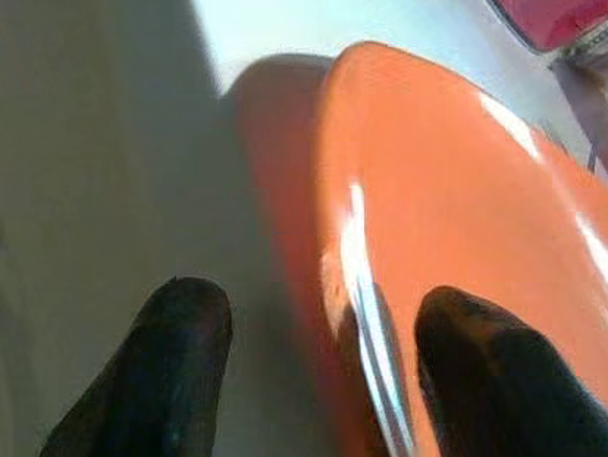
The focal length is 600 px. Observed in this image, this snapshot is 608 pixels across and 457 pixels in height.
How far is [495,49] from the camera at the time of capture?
0.330 metres

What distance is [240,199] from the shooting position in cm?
12.7

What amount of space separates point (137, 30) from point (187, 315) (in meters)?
0.105

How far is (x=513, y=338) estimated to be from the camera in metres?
0.077

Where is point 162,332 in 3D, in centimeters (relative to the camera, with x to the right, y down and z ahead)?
(-1.9, 1.4, 7.7)

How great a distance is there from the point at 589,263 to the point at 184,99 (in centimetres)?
18.6

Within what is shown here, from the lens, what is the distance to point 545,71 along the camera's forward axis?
408 millimetres

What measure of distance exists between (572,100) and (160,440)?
43.0 cm

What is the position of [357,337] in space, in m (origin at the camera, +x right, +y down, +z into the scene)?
(0.009, 0.018, 0.099)

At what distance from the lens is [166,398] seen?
6.5 centimetres

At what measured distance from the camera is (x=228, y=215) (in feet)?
0.423

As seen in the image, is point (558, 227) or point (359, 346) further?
point (558, 227)

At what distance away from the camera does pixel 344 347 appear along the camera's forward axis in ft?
0.324

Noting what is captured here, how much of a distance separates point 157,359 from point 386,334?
51 millimetres

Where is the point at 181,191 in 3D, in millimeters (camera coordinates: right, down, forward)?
(-29, -9, 140)

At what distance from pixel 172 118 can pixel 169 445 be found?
0.329 ft

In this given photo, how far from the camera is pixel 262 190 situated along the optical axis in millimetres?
124

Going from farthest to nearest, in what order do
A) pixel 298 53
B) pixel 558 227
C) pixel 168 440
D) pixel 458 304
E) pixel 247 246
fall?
pixel 558 227
pixel 298 53
pixel 247 246
pixel 458 304
pixel 168 440

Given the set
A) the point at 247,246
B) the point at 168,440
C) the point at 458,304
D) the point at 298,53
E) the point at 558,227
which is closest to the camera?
the point at 168,440

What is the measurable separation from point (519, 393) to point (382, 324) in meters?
0.043

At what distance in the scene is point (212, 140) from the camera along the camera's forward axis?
13.5cm

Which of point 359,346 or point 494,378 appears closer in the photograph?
point 494,378

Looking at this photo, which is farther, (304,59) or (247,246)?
(304,59)
